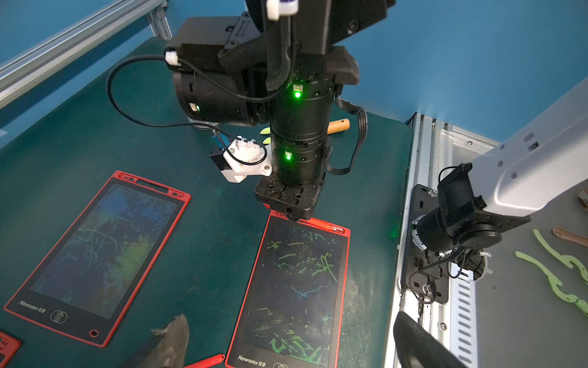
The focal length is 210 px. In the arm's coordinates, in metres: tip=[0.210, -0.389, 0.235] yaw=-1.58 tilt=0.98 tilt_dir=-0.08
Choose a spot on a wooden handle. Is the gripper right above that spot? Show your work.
Wooden handle: at (341, 124)
Going straight down, the gripper lands at: (275, 321)
Offset right in the image: about 0.131 m
Offset up in the image: about 0.343 m
Image right, in the arm's axes = (cos(yaw), sin(yaw)) = (cos(-1.58), sin(-1.58)) = (-0.009, -1.000)
Image up, in the arm's axes = (-sin(yaw), cos(yaw)) = (1.000, -0.009)
Move = offset right * image right + offset up * image up = 0.131 * (-0.009, -1.000) + 0.343 * (1.000, -0.009) = (0.342, -0.134) m
New position = tip + move = (0.210, -0.389) + (0.342, -0.134) = (0.552, -0.523) m
Distance to move = sqrt(0.342^2 + (-0.134)^2) = 0.367 m
Lined up (within 0.02 m)? 0.367 >= 0.02, so no
